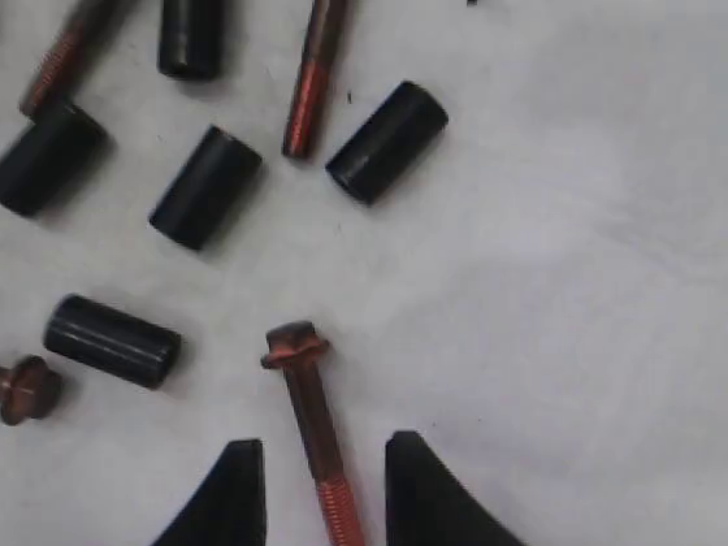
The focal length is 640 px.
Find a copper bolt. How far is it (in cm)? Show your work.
Location: (295, 347)
Endpoints: (289, 325), (329, 536)
Size in pixels = √((329 - 289)² + (536 - 325)²) = 215 px
Physical size ≈ 6.3 cm
Depth = focal length · physical size / size in pixels = 640 · 6.3 / 215 = 18.8 cm
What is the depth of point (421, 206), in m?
0.189
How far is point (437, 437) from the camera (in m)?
0.191
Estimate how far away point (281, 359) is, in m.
0.180
